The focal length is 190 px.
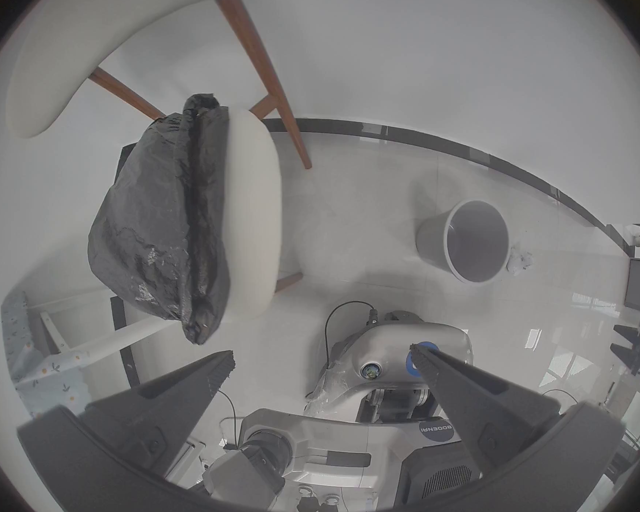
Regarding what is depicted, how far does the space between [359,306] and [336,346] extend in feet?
0.52

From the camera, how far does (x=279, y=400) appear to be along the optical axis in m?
0.65

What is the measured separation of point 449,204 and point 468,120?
11.45 inches

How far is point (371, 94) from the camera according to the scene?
0.43 meters

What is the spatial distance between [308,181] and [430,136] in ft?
1.53

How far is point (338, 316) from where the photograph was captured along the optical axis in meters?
0.63

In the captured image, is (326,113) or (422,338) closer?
(422,338)

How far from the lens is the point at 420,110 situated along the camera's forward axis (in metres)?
0.44

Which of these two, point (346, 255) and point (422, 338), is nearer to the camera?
point (422, 338)

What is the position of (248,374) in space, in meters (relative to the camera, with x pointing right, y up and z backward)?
(-0.285, -0.470, -0.654)

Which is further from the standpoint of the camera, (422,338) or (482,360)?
(482,360)

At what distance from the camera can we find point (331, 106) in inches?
20.68

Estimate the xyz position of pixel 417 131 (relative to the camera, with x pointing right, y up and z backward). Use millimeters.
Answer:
(339, 434, -548)

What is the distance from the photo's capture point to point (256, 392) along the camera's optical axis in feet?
2.15

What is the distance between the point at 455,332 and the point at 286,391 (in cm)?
63.8

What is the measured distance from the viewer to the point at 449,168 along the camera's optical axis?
0.58 meters

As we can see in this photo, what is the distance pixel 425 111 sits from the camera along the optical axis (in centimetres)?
43.4

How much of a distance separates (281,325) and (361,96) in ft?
2.55

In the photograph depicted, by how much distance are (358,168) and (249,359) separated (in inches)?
31.53

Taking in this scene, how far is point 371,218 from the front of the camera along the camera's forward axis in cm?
60.5

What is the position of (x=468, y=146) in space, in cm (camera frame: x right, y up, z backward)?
(52.8, 39.0, -50.8)
